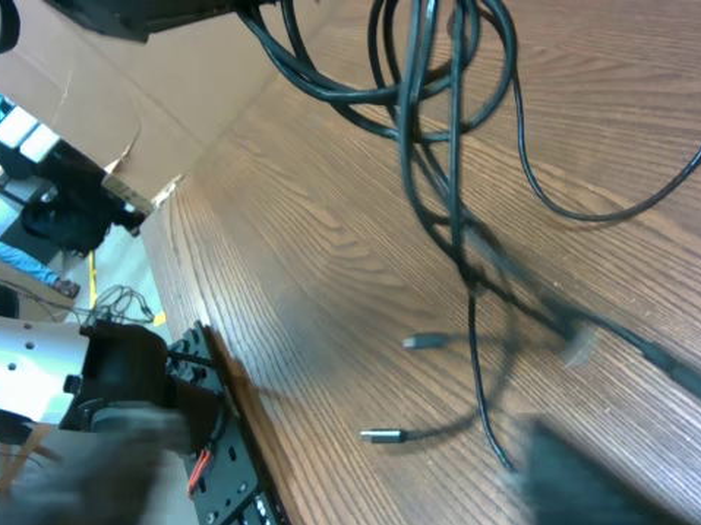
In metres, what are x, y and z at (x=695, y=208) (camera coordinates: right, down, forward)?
(0.239, -0.038, 0.326)

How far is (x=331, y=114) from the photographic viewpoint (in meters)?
0.691

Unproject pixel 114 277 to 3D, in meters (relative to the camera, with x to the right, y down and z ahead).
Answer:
(-1.550, 0.096, 3.109)

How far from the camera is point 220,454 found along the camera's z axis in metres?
0.439

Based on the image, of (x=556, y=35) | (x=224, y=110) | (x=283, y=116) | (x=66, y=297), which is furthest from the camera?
(x=66, y=297)

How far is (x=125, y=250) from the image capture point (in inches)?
126.68

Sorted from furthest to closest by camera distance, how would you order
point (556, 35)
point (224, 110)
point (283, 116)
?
point (224, 110), point (283, 116), point (556, 35)

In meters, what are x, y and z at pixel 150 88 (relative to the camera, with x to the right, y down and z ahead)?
(-0.347, -0.301, 0.816)

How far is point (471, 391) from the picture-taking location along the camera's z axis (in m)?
0.354

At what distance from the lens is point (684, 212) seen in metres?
0.329

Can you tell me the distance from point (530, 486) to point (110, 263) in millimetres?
3606

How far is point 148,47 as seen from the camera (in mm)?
785

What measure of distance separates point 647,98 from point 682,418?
0.868ft

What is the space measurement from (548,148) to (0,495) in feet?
7.425

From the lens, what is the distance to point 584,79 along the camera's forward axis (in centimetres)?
44.3

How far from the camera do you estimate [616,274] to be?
0.335 meters

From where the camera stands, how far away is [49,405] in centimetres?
33.6

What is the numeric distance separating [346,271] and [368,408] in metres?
0.154

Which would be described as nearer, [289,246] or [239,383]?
[239,383]

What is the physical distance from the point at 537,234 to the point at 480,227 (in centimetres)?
5.4

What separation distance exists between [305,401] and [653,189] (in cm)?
33.7

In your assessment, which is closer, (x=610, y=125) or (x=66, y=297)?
(x=610, y=125)
